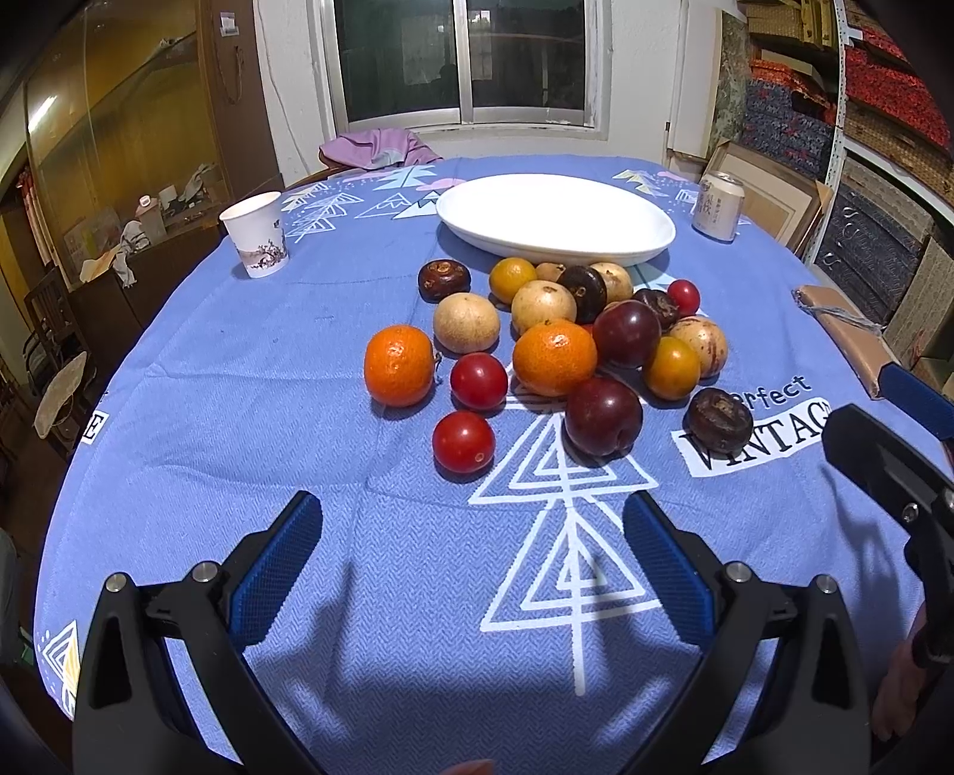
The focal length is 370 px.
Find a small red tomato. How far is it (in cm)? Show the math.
Location: (462, 440)
Edges: (432, 442), (495, 442)
Size in pixels = 495 − 432 = 63 px
True size ≈ 3.0 cm
Distance = focal length × true size ÷ size in pixels = 370 × 3.0 ÷ 63 = 17.6 cm
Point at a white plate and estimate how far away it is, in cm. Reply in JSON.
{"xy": [561, 219], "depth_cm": 38.5}
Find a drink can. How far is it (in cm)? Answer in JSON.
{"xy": [720, 197], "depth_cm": 33.8}
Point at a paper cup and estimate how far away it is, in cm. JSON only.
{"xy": [253, 222], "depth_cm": 30.2}
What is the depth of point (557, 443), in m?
0.19
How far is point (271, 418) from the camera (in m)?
0.21
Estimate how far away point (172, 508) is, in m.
0.16
